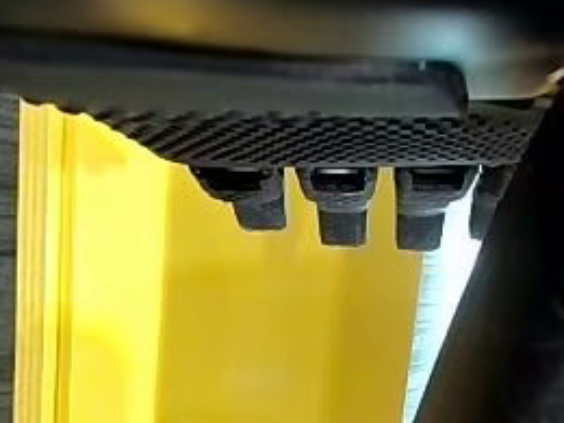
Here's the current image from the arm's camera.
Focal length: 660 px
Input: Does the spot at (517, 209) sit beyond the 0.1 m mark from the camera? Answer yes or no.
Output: No
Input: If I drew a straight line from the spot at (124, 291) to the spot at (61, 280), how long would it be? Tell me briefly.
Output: Best guess: 0.047 m.
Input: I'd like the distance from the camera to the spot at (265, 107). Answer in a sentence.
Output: The depth is 0.080 m.
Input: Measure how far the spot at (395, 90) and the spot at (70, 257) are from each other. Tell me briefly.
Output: Close to 0.486 m.
